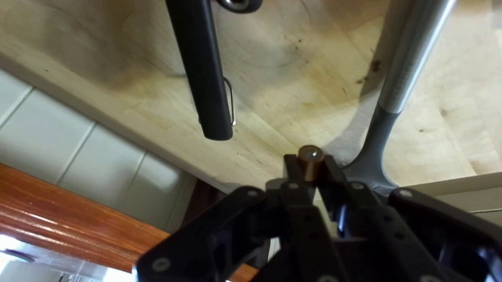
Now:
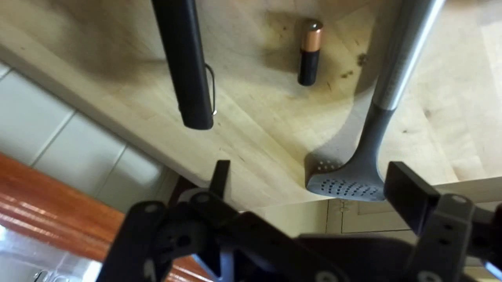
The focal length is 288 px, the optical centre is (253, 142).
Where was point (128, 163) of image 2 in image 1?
[148, 170]
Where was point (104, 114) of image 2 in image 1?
[124, 126]
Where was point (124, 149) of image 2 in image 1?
[144, 156]
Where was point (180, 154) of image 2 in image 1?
[198, 159]
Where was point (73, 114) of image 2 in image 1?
[94, 126]
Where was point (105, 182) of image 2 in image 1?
[128, 189]
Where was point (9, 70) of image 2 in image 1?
[32, 89]
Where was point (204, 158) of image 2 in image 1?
[222, 163]
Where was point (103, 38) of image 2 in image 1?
[123, 58]
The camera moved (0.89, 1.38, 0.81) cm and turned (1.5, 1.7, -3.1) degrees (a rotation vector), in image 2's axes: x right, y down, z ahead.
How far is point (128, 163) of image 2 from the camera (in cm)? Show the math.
Match in image 1: (148, 170)
Lens distortion: small
Corrected for the turn = (148, 170) rotated by (-1.5, -1.7, 3.1) degrees = (136, 172)
Disparity in y = 172 − 163 = 9 px, too small to triangulate
Depth by eye ≈ 42.6 cm
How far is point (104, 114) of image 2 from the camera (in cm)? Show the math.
Match in image 1: (124, 126)
Lens distortion: small
Corrected for the turn = (124, 126) rotated by (-1.5, -1.7, 3.1) degrees = (115, 126)
Disparity in y = 126 − 114 = 12 px
Pixels from centre = 126 − 142 = -16 px
Depth = (focal length × move down − pixels from centre × move ahead) / disparity = (288 × 1.38 − (-16) × 0.81) / 12 = (397.44 − (-12.96)) / 12 = 410.4 / 12 = 34.2 cm
